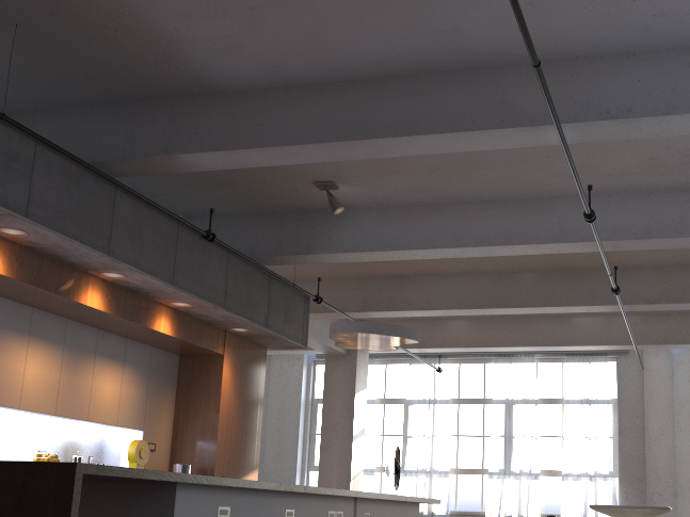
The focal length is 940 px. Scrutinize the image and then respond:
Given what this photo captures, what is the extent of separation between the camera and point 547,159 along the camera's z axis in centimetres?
851

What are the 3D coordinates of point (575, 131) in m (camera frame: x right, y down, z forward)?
(1.64, -0.90, 6.64)

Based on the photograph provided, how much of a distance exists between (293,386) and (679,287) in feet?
30.3

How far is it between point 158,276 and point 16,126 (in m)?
2.15

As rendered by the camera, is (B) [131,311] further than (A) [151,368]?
No

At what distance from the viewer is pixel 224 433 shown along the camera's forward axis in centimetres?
1048

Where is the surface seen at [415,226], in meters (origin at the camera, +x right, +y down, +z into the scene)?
(0.74, -0.33, 9.89)

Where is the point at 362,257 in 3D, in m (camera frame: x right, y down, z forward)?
(0.19, -0.01, 10.23)

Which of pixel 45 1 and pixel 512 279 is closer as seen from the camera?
pixel 45 1

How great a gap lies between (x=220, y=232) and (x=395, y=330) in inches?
88.9

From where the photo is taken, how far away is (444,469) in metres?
17.5

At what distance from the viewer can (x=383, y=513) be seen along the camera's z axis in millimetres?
8934

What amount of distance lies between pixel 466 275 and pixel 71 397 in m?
5.63

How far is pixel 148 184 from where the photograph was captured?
9867 millimetres

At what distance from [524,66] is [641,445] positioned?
11.6 metres

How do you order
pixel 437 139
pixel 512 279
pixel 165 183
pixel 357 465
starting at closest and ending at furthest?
1. pixel 437 139
2. pixel 165 183
3. pixel 512 279
4. pixel 357 465

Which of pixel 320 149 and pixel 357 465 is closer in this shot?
pixel 320 149

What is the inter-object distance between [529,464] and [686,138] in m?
10.4

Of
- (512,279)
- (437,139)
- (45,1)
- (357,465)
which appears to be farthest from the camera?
(357,465)

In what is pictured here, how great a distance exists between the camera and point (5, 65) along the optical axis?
24.2 feet

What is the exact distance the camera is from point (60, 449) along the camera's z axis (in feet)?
29.9

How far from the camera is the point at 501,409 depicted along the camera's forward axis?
57.5 feet

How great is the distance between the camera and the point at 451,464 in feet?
58.1
